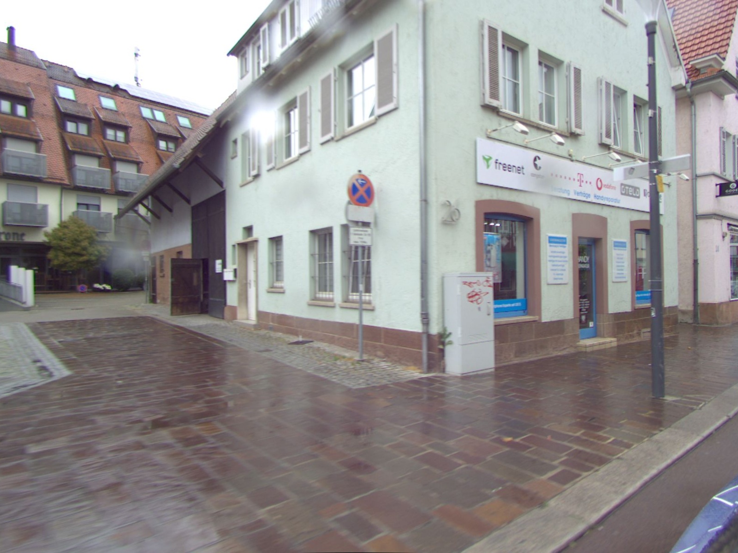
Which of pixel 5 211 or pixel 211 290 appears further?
pixel 5 211

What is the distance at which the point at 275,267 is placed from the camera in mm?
11688

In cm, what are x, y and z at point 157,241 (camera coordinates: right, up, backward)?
(-1037, 163, -2219)

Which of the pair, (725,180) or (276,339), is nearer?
(276,339)

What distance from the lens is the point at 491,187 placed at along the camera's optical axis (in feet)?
24.8

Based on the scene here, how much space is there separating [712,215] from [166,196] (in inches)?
820

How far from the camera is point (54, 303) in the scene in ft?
75.9

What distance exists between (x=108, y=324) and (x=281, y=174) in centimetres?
714

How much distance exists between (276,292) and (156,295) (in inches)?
550

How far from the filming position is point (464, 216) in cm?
718

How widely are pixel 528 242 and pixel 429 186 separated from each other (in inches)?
102

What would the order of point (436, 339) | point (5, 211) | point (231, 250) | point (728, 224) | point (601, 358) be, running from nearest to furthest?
point (436, 339), point (601, 358), point (231, 250), point (728, 224), point (5, 211)

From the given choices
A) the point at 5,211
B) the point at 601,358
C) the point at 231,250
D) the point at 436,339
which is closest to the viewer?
the point at 436,339

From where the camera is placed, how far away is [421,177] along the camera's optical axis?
277 inches

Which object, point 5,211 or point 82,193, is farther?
point 82,193

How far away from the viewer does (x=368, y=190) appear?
309 inches

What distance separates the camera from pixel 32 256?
3101 centimetres

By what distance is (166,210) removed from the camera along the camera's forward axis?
20.6 meters

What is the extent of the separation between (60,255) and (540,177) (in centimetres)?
2790

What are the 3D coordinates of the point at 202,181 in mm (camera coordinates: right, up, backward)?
(-5906, 3236, -16105)

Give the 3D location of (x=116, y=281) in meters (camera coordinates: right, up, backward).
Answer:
(-16.44, -0.30, -29.42)

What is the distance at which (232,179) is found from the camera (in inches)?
541

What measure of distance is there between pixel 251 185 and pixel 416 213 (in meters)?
6.79
